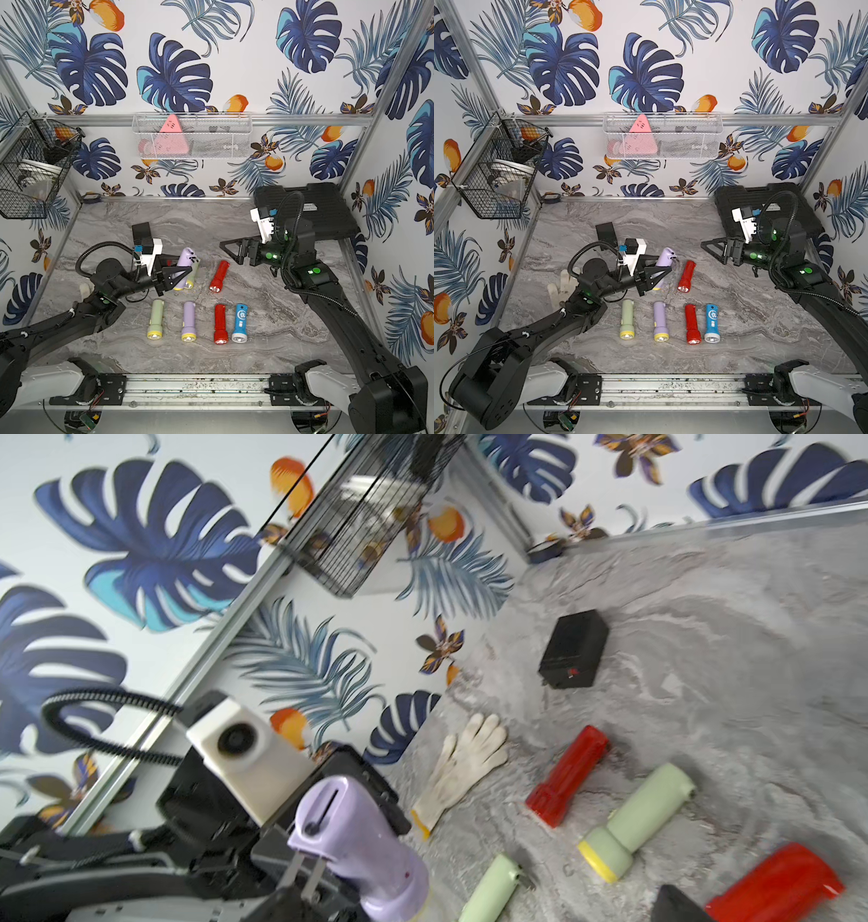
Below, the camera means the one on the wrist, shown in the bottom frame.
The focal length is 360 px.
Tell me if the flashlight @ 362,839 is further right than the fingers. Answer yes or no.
No

